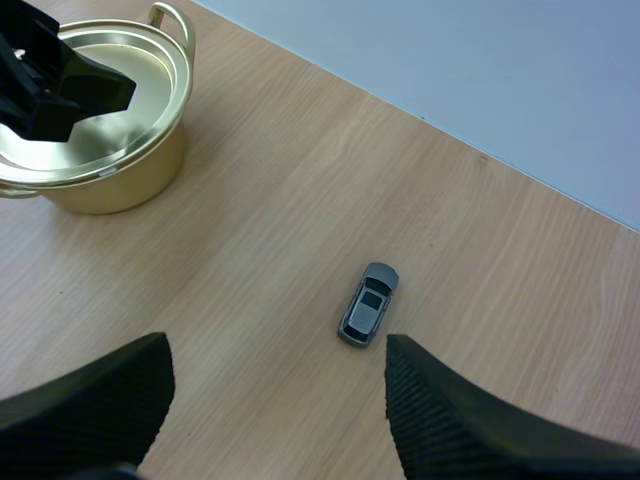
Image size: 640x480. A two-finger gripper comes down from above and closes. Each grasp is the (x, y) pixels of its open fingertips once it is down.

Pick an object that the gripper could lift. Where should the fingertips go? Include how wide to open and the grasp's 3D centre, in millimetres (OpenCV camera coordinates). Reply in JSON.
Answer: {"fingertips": [[340, 291], [398, 320]], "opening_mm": 48, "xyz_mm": [35, 46, 293]}

